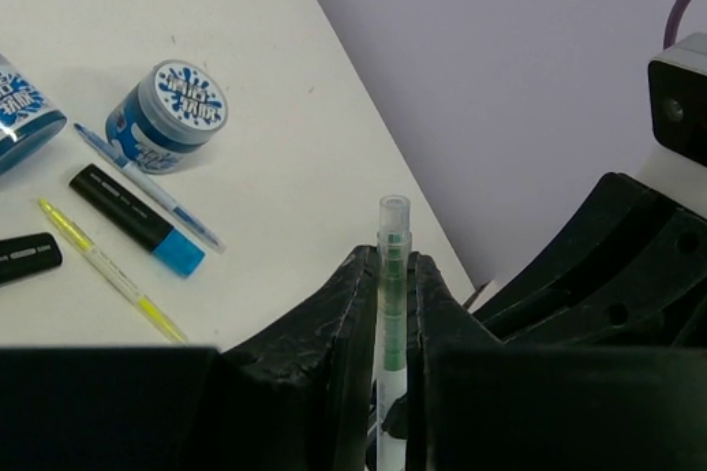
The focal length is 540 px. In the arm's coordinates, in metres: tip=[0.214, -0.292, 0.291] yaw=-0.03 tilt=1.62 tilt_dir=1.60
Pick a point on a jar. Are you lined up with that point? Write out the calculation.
Jar: pixel (169, 116)
Going straight down, the gripper lands at: (391, 264)
Gap right in the picture ≈ -0.024 m
Gap up in the picture ≈ 0.215 m
Picture right, in the arm's axes = (cos(yaw), sin(yaw)) = (cos(-0.03), sin(-0.03)) = (1.000, -0.030)
Picture up, in the arm's axes = (-sin(yaw), cos(yaw)) = (0.030, 1.000)
Move = gap right * picture right + gap up * picture up = -0.024 * (1.000, -0.030) + 0.215 * (0.030, 1.000) = (-0.018, 0.216) m
Goal = tip + move = (0.214, -0.292) + (-0.018, 0.216) = (0.196, -0.076) m
Distance to move = sqrt((-0.018)^2 + 0.216^2) = 0.217 m
Lined up (within 0.02 m)? 0.217 >= 0.02, so no
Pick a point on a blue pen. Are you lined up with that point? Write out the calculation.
Blue pen: pixel (127, 165)
Going straight down, the gripper lands at: (391, 264)
Gap right in the picture ≈ -0.021 m
Gap up in the picture ≈ 0.209 m
Picture right, in the arm's axes = (cos(yaw), sin(yaw)) = (cos(-0.03), sin(-0.03)) = (1.000, -0.030)
Picture up, in the arm's axes = (-sin(yaw), cos(yaw)) = (0.030, 1.000)
Move = gap right * picture right + gap up * picture up = -0.021 * (1.000, -0.030) + 0.209 * (0.030, 1.000) = (-0.015, 0.210) m
Goal = tip + move = (0.214, -0.292) + (-0.015, 0.210) = (0.199, -0.082) m
Distance to move = sqrt((-0.015)^2 + 0.210^2) = 0.211 m
Lined up (within 0.02 m)? 0.211 >= 0.02, so no
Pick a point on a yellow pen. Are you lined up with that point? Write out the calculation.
Yellow pen: pixel (68, 230)
Going straight down, the gripper lands at: (391, 264)
Gap right in the picture ≈ -0.032 m
Gap up in the picture ≈ 0.139 m
Picture right, in the arm's axes = (cos(yaw), sin(yaw)) = (cos(-0.03), sin(-0.03)) = (1.000, -0.030)
Picture up, in the arm's axes = (-sin(yaw), cos(yaw)) = (0.030, 1.000)
Move = gap right * picture right + gap up * picture up = -0.032 * (1.000, -0.030) + 0.139 * (0.030, 1.000) = (-0.028, 0.140) m
Goal = tip + move = (0.214, -0.292) + (-0.028, 0.140) = (0.186, -0.152) m
Distance to move = sqrt((-0.028)^2 + 0.140^2) = 0.143 m
Lined up (within 0.02 m)? 0.143 >= 0.02, so no
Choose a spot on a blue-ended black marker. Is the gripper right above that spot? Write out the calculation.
Blue-ended black marker: pixel (93, 184)
Going straight down, the gripper lands at: (391, 264)
Gap right in the picture ≈ -0.035 m
Gap up in the picture ≈ 0.175 m
Picture right, in the arm's axes = (cos(yaw), sin(yaw)) = (cos(-0.03), sin(-0.03)) = (1.000, -0.030)
Picture up, in the arm's axes = (-sin(yaw), cos(yaw)) = (0.030, 1.000)
Move = gap right * picture right + gap up * picture up = -0.035 * (1.000, -0.030) + 0.175 * (0.030, 1.000) = (-0.030, 0.176) m
Goal = tip + move = (0.214, -0.292) + (-0.030, 0.176) = (0.184, -0.116) m
Distance to move = sqrt((-0.030)^2 + 0.176^2) = 0.179 m
Lined up (within 0.02 m)? 0.179 >= 0.02, so no
